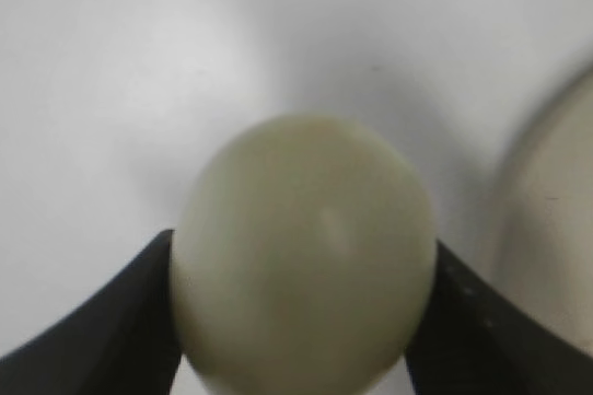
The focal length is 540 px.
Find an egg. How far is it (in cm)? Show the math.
Pixel: (302, 263)
Edges: (172, 261), (434, 261)
Size in pixels = 434 - 172 = 262 px
Real size ≈ 4.9 cm
Distance from the camera = focal length × real size / size in pixels = 540 × 4.9 / 262 = 10.1 cm
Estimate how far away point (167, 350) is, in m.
0.101
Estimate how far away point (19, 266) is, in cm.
21.2
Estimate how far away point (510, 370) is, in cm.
7.0
